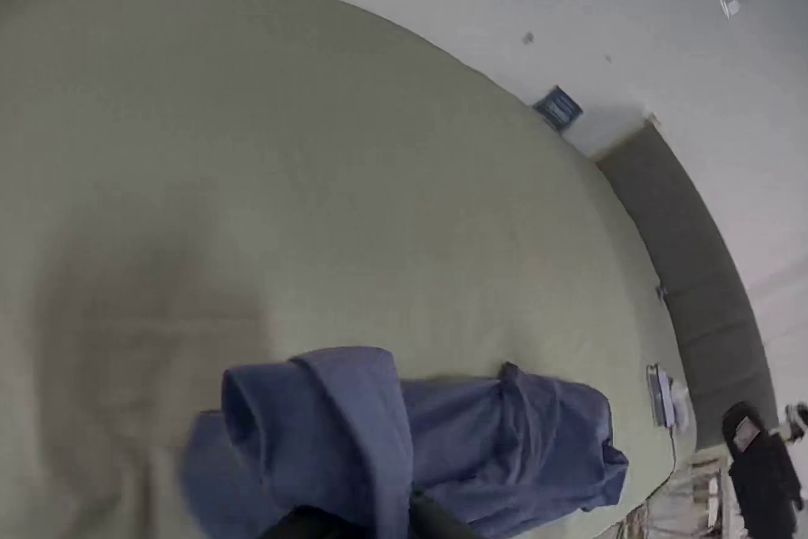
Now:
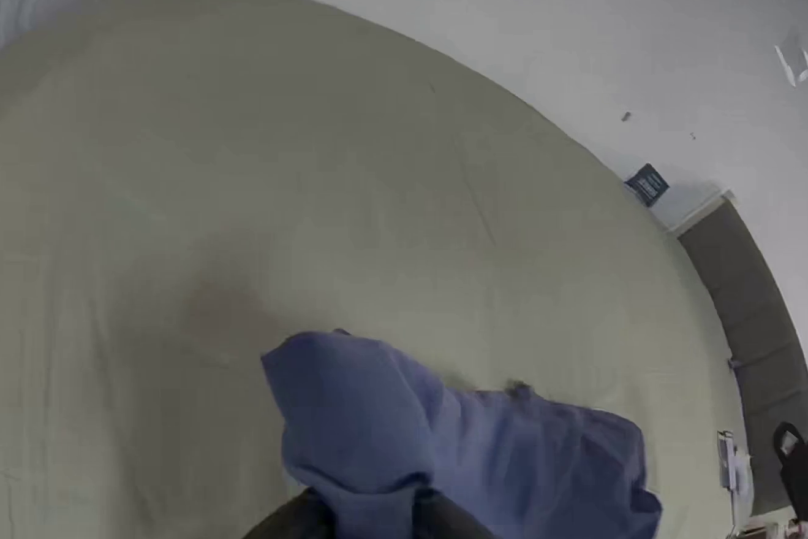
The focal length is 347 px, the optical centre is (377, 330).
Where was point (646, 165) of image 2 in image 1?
[555, 88]
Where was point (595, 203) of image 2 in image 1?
[480, 128]
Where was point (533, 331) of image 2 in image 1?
[342, 291]
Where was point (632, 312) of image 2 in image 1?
[518, 248]
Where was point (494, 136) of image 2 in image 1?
[339, 65]
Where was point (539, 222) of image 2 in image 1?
[380, 154]
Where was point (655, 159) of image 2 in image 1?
[565, 83]
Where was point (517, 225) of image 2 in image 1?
[340, 161]
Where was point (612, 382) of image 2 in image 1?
[477, 338]
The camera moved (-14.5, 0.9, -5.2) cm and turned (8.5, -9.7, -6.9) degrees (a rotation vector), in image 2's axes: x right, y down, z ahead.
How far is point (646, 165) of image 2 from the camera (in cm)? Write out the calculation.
Match in image 1: (555, 88)
Lens distortion: too large to triangulate
Depth by eye: about 93.0 cm
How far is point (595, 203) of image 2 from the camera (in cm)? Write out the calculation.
Match in image 1: (480, 128)
Lens distortion: too large to triangulate
Depth by eye: about 65.0 cm
